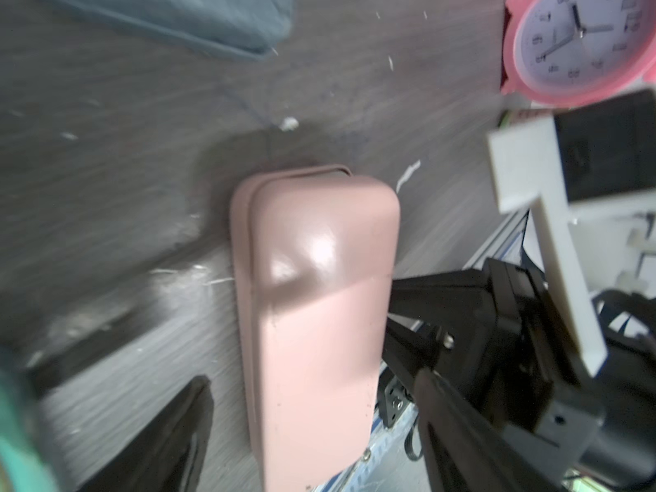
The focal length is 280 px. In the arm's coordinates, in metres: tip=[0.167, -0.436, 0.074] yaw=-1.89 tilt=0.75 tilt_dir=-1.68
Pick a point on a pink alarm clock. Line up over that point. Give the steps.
Pink alarm clock: pixel (582, 45)
Going straight down, the gripper lands at: (277, 361)
Offset right in the picture ≈ 0.298 m
Offset up in the picture ≈ 0.145 m
Picture right, in the arm's axes = (cos(yaw), sin(yaw)) = (cos(-1.89), sin(-1.89)) = (-0.314, -0.949)
Picture up, in the arm's axes = (-sin(yaw), cos(yaw)) = (0.949, -0.314)
Move = offset right × picture right + offset up × picture up = 0.298 × (-0.314, -0.949) + 0.145 × (0.949, -0.314) = (0.044, -0.328) m
New position = tip + move = (0.167, -0.436) + (0.044, -0.328) = (0.211, -0.764) m
Distance to move = √(0.044² + (-0.328)²) = 0.331 m
Lined up already (within 0.02 m)? 0.331 ≥ 0.02, so no
